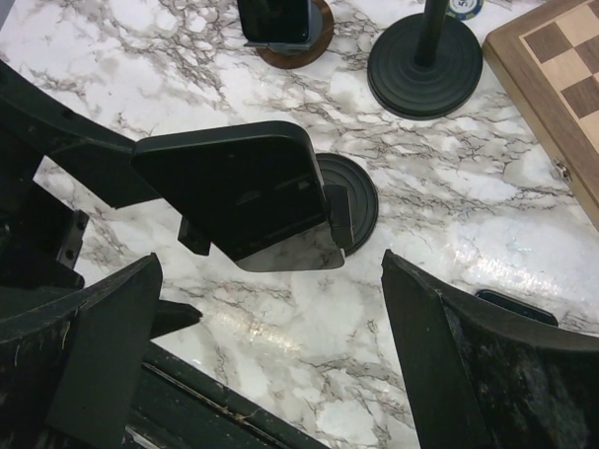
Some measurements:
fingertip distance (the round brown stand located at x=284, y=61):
34.2cm
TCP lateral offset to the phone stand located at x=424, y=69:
Right: 14.7cm
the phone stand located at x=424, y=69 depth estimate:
38.5cm
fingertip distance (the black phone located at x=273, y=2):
30.4cm
